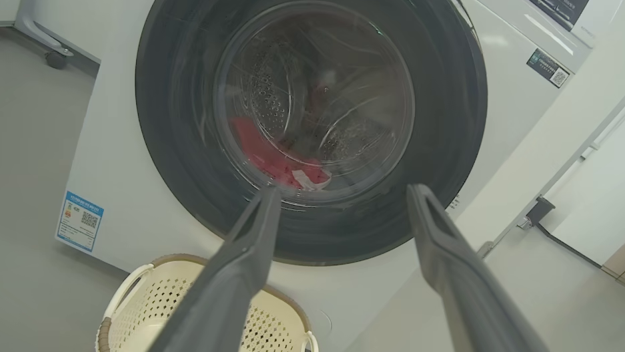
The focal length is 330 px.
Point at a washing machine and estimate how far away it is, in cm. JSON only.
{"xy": [353, 42], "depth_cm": 45.6}
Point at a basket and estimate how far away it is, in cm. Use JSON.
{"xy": [154, 288], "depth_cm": 50.3}
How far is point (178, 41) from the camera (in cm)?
40.9
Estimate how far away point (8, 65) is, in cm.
87.9
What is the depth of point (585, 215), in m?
2.911
